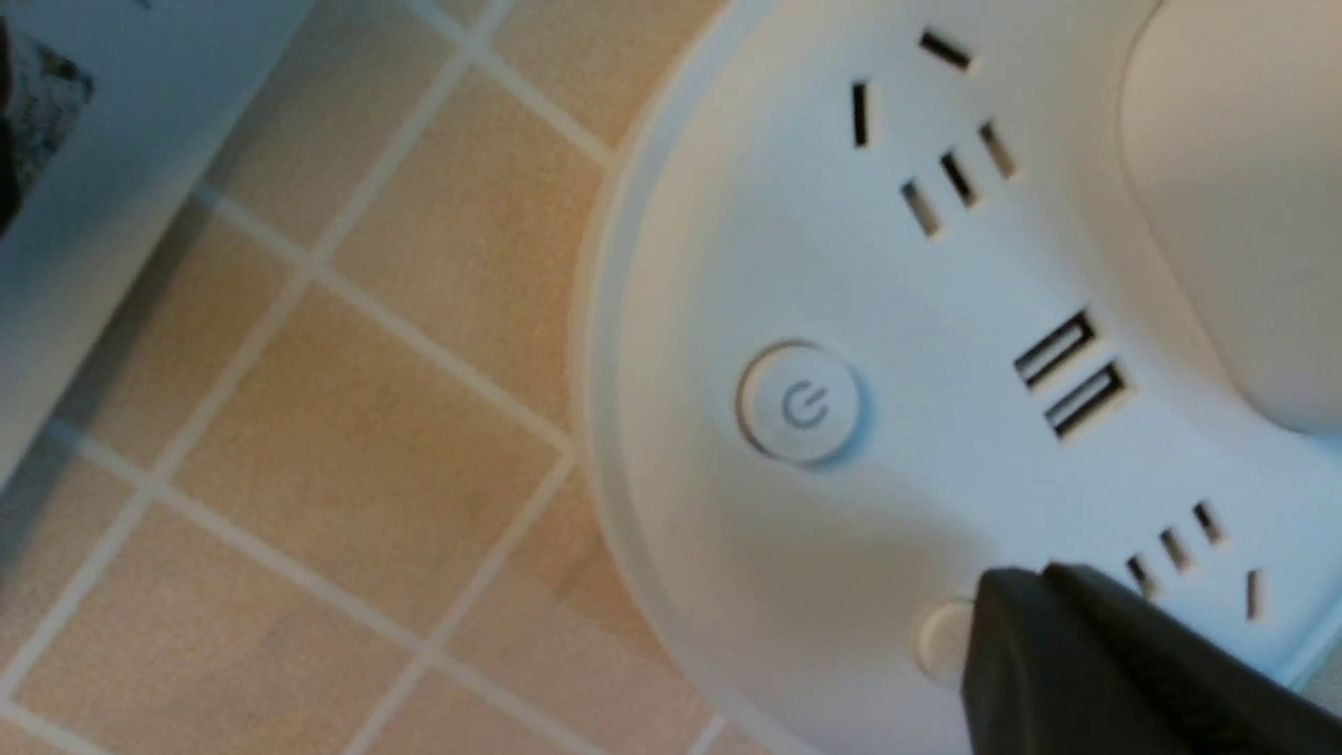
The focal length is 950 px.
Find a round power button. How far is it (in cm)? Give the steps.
Position in the image: (799, 400)
Endpoints: (738, 405), (860, 405)
Size in pixels = 860 − 738 = 122 px
True size ≈ 1.6 cm
Distance = focal length × true size / size in pixels = 950 × 1.6 / 122 = 12.5 cm
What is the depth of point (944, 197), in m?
0.124
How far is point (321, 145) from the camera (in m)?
0.135
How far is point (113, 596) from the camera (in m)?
0.139
